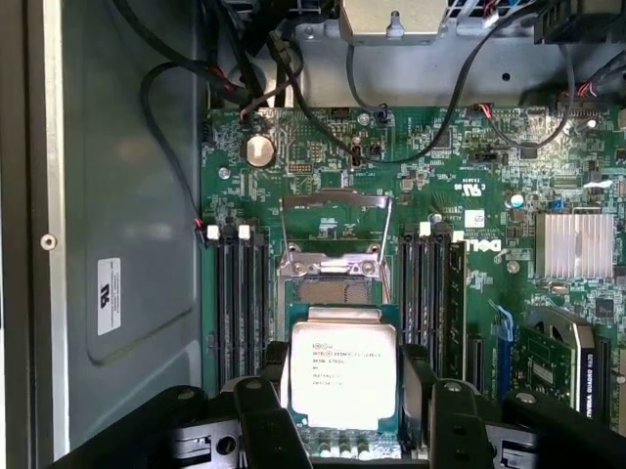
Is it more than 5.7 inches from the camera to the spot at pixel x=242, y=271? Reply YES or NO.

YES.

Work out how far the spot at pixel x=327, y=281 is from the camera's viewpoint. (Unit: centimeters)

Approximately 25.7 centimeters.

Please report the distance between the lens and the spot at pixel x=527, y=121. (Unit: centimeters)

Approximately 25.3 centimeters.

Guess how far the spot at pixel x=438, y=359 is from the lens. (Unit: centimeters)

Approximately 25.6 centimeters.

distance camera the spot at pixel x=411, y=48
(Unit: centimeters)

Approximately 26.9 centimeters.

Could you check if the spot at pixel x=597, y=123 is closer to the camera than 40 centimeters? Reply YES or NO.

YES.

